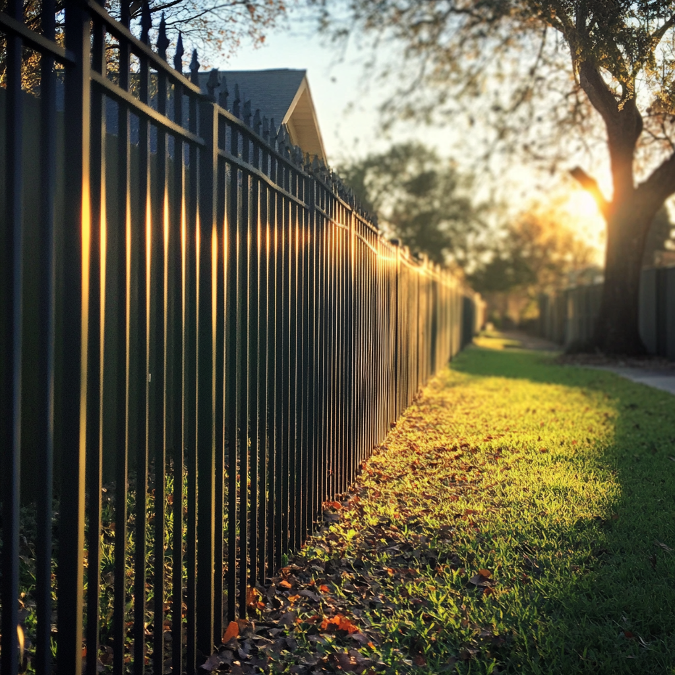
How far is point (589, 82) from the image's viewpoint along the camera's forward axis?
6227 mm

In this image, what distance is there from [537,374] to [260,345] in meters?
13.8

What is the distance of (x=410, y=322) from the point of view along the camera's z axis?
10.5m

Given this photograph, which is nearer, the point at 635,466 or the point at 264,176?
the point at 264,176

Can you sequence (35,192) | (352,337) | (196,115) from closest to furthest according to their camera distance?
(196,115) < (35,192) < (352,337)

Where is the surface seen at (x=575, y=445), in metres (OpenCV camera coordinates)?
(2.39, 1.09, 7.48)

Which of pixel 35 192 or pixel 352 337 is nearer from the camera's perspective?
pixel 35 192

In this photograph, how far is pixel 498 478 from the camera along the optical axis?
6.05 m

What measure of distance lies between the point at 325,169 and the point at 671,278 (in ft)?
57.0

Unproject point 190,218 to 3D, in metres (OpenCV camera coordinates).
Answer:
(-0.55, -0.45, 2.82)

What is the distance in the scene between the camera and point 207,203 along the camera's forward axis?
2887 mm

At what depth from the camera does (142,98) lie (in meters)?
2.39

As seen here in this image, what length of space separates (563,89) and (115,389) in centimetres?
1041

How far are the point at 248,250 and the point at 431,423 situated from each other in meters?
6.11

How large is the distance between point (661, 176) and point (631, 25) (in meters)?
14.4

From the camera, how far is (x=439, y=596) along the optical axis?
3705mm

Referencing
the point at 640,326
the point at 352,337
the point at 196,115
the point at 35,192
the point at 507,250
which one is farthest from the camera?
the point at 507,250

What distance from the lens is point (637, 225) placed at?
770 inches

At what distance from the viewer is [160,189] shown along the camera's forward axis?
2.59 meters

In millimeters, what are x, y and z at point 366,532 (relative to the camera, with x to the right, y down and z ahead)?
(182, 1240, 4730)

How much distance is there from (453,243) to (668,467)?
50991 mm

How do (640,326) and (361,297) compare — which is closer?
(361,297)

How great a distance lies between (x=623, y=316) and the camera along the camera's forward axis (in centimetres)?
2016
